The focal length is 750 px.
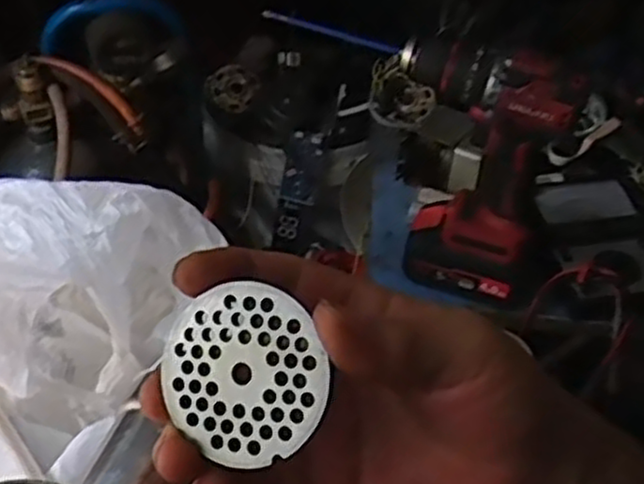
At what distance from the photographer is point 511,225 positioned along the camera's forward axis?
704mm

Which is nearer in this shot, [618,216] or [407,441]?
[407,441]

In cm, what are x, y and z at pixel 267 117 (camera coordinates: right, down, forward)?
(-7.9, -17.7, 109.3)

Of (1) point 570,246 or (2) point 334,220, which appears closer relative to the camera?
(1) point 570,246

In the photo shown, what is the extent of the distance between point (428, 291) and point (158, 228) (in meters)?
0.302

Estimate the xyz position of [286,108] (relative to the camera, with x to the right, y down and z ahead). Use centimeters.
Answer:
(-5.1, -19.1, 109.6)

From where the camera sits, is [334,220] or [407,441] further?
[334,220]

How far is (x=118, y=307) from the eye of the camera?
58.3 centimetres

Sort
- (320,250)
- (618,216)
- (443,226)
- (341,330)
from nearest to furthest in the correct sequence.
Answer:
(341,330), (443,226), (618,216), (320,250)

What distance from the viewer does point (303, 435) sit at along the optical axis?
239 millimetres

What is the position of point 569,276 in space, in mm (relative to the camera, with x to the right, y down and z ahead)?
(245, 35, 747)

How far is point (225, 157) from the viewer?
44.30 inches

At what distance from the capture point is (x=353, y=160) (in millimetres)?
1123

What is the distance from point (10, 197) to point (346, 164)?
62.3 centimetres

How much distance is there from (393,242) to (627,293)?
0.240 metres

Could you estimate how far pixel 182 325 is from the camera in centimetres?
25.8

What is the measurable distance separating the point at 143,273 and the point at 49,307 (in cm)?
9.3

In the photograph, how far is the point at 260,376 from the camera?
0.246 meters

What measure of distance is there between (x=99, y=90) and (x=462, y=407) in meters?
0.686

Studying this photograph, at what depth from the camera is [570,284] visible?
74.5cm

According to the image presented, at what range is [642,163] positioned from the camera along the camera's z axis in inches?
35.51

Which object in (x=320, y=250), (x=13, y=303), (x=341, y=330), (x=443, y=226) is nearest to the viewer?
(x=341, y=330)

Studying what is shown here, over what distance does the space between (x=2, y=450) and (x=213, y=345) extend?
40.4cm
